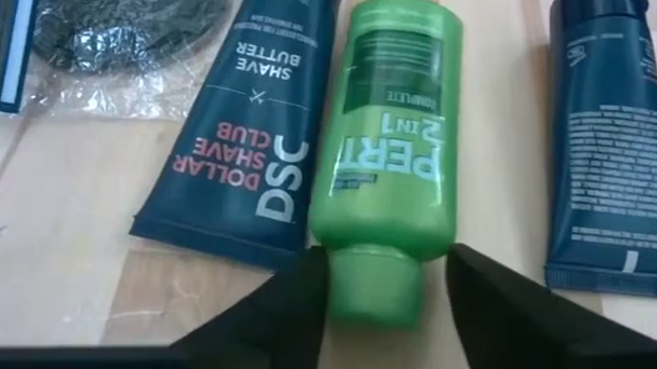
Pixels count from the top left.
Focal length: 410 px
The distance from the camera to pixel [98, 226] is 0.118 m.
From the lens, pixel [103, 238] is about 0.117 m away.
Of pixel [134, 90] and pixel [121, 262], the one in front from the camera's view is pixel [121, 262].
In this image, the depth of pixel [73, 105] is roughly 0.135 m.
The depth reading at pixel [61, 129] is 0.131 m.
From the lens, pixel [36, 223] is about 0.118 m away.
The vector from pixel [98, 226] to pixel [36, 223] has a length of 0.017 m.
